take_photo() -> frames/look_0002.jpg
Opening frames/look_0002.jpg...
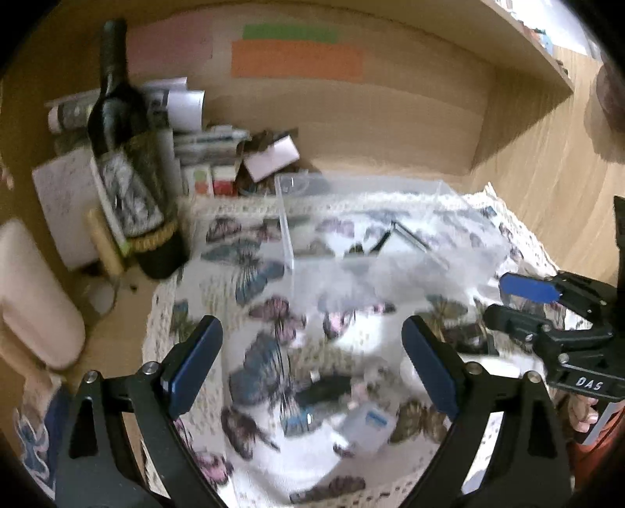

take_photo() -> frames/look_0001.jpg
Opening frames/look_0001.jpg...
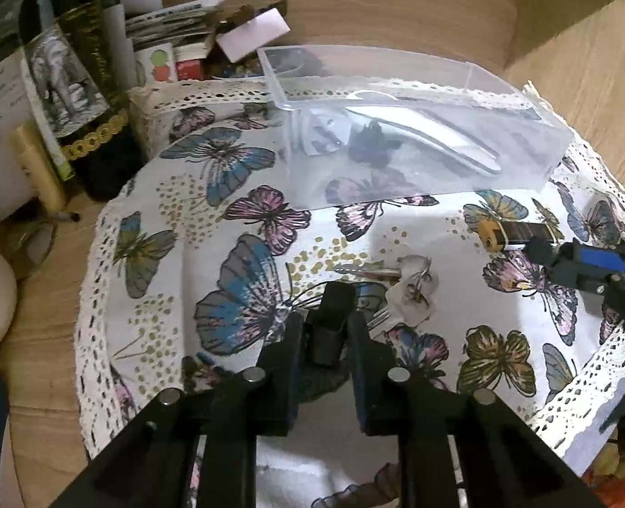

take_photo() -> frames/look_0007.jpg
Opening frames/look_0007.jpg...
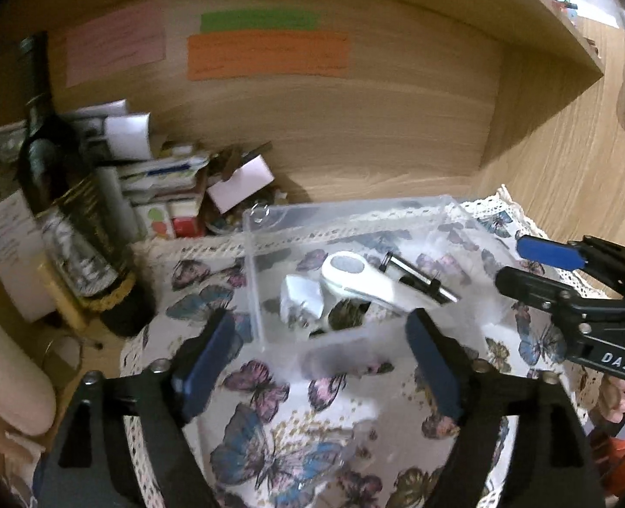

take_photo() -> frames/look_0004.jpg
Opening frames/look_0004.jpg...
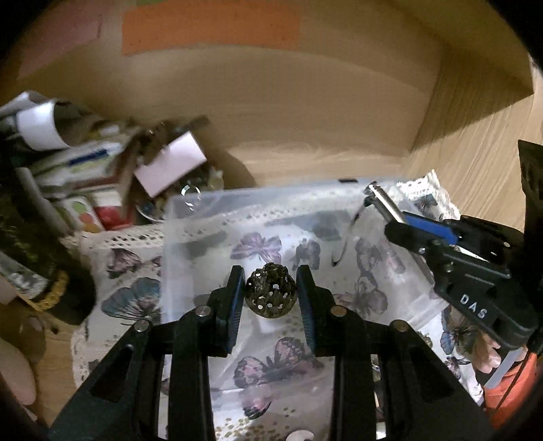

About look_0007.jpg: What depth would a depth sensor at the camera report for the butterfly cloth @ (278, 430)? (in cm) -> The image puts the butterfly cloth @ (278, 430) at a depth of 17.1 centimeters.
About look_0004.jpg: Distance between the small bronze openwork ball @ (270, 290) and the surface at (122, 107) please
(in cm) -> From the small bronze openwork ball @ (270, 290) to the surface at (122, 107) it is 25.8 centimeters.
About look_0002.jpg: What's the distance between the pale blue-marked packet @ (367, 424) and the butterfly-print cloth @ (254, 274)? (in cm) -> Straight-line distance, the pale blue-marked packet @ (367, 424) to the butterfly-print cloth @ (254, 274): 18.3 centimeters.
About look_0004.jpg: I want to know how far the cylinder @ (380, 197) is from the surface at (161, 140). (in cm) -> A string stretched from the cylinder @ (380, 197) to the surface at (161, 140) would measure 20.4 centimeters.
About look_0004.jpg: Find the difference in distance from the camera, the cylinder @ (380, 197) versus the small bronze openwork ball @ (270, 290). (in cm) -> The camera's distance to the cylinder @ (380, 197) is greater than its distance to the small bronze openwork ball @ (270, 290) by 5.0 centimeters.
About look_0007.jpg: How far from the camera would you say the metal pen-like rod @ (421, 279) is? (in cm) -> The range from the camera to the metal pen-like rod @ (421, 279) is 27.5 centimeters.
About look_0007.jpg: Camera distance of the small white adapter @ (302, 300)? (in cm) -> The small white adapter @ (302, 300) has a depth from the camera of 23.2 centimeters.
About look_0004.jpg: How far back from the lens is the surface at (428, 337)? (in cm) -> From the lens, the surface at (428, 337) is about 16.5 centimeters away.
